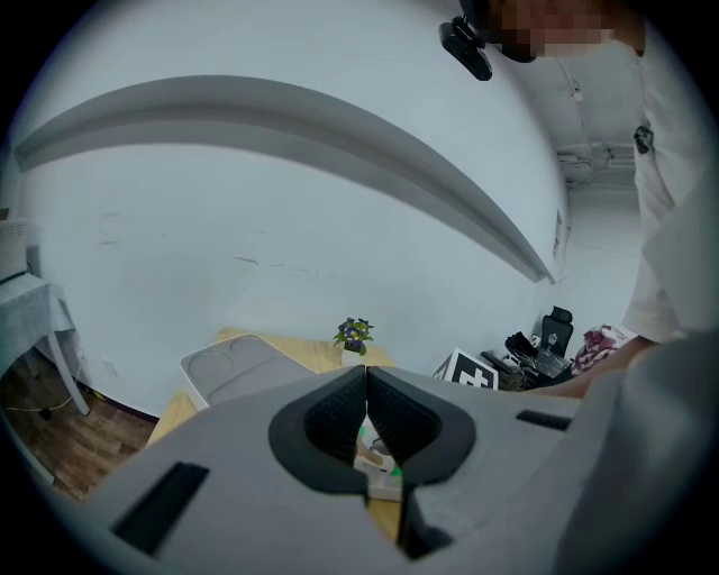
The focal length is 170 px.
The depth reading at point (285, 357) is 34.7 centimetres.
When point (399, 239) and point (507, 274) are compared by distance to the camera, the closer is point (399, 239).
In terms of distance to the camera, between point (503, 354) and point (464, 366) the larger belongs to point (503, 354).
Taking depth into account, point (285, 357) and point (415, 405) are 36.3 centimetres apart.
